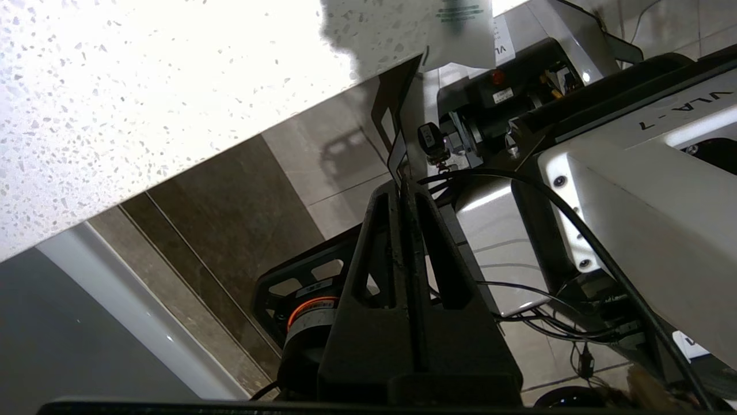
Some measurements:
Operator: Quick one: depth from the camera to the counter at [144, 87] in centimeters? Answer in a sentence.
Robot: Seen from the camera, the counter at [144, 87] lies at a depth of 21.5 cm.
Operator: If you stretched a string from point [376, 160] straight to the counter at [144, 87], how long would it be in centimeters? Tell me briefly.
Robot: Straight-line distance, point [376, 160] to the counter at [144, 87]: 90.6 cm.
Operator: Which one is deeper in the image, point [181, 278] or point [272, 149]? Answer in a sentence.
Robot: Out of point [272, 149] and point [181, 278], the one further from the camera is point [272, 149].
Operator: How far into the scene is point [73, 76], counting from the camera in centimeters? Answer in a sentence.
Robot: Point [73, 76] appears at a camera distance of 21.3 cm.
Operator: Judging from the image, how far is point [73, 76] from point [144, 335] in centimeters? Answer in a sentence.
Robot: A straight line from point [73, 76] to point [144, 335] would be 53.8 cm long.
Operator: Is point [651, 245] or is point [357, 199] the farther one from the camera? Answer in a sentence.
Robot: As for point [651, 245] and point [357, 199], the farther away is point [357, 199].
